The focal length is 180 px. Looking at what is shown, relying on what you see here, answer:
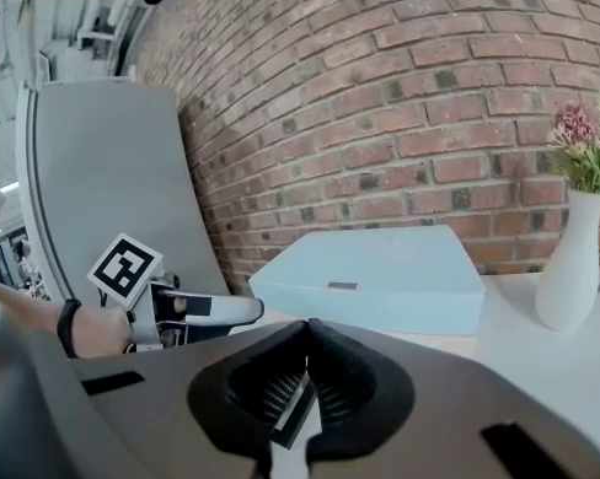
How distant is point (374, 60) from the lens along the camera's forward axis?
275mm

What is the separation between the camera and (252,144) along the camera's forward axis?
51.7cm

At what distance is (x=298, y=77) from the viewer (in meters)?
0.369

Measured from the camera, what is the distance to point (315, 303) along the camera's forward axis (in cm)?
25.9

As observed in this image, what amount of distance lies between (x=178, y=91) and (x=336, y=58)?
76.0 centimetres

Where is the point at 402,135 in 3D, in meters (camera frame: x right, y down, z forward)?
(0.210, -0.211, 0.316)

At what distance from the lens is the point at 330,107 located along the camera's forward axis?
36.7 cm

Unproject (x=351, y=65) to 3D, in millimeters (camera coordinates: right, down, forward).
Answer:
(110, -381, 302)

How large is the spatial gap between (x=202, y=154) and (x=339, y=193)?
593 millimetres

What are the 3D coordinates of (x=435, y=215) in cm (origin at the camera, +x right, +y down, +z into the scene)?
(29.1, -4.8, 34.1)

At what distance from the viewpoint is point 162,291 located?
16.6 centimetres

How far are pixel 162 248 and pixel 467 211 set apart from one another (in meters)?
0.858

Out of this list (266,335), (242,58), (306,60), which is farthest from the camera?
(242,58)

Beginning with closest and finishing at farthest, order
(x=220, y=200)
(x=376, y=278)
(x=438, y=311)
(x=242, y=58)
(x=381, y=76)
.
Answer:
(x=438, y=311), (x=376, y=278), (x=381, y=76), (x=242, y=58), (x=220, y=200)

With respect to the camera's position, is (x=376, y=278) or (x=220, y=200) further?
(x=220, y=200)

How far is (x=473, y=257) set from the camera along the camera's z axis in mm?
322

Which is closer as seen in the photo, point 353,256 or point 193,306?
point 193,306

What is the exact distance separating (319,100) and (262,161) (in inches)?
9.37

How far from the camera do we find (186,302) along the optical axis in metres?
0.177

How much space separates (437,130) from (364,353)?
16.21 inches

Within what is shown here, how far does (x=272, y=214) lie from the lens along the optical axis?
1.899 feet

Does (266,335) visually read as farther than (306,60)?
No

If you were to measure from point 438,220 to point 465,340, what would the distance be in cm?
26.2
